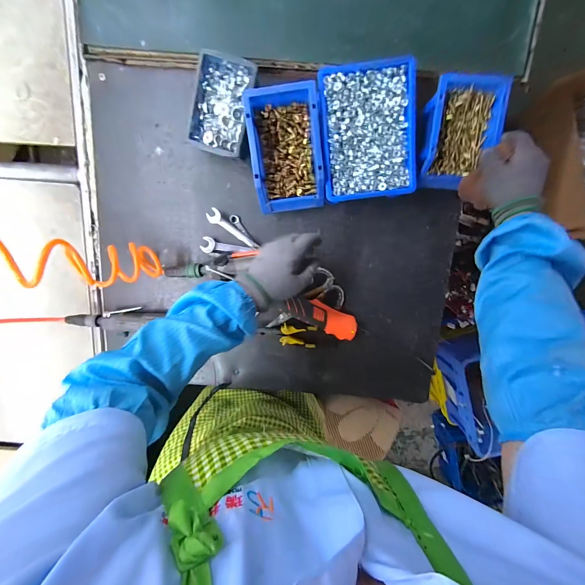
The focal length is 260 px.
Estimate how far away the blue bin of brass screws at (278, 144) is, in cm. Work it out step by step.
Endpoints: (278, 84), (292, 210)
True size ~ 21.8 cm
Size in the image = sqrt((292 - 278)**2 + (210 - 84)**2) = 127 px
Distance from the camera = focal length * true size / size in the image = 260 * 21.8 / 127 = 44.6 cm
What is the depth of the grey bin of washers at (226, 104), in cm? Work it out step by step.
Endpoints: (229, 55), (214, 154)
True size ~ 17.1 cm
Size in the image = sqrt((229 - 214)**2 + (154 - 55)**2) = 100 px
Distance from the camera = focal length * true size / size in the image = 260 * 17.1 / 100 = 44.5 cm
